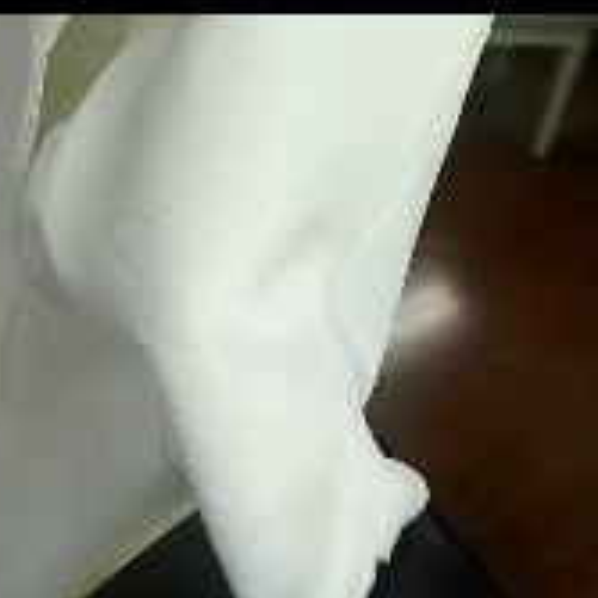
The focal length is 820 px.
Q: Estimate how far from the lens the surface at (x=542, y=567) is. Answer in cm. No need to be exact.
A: 72 centimeters.
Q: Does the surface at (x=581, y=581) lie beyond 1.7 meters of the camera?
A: No.
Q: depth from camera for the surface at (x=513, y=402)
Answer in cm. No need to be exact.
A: 88 centimeters.
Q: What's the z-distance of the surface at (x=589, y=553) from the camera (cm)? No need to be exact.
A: 74 centimeters.
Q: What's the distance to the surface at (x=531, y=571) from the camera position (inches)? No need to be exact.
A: 28 inches.
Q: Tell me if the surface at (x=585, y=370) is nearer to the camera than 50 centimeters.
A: No.
